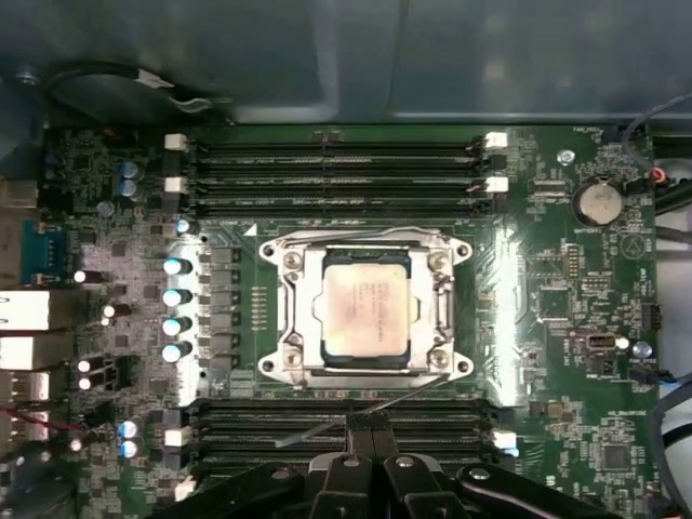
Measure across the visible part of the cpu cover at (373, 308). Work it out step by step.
Actual size ≈ 8.2 cm
Edges: (279, 308), (452, 308)
Size in pixels = 452 − 279 = 173 px
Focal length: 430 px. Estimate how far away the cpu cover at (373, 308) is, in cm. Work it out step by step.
Distance = focal length × actual size / size in pixels = 430 × 8.2 / 173 = 20.4 cm
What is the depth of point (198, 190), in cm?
20.4
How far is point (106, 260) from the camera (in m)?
0.210
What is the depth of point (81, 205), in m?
0.212
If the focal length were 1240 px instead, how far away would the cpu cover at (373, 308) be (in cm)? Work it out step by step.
Distance = focal length × actual size / size in pixels = 1240 × 8.2 / 173 = 58.8 cm
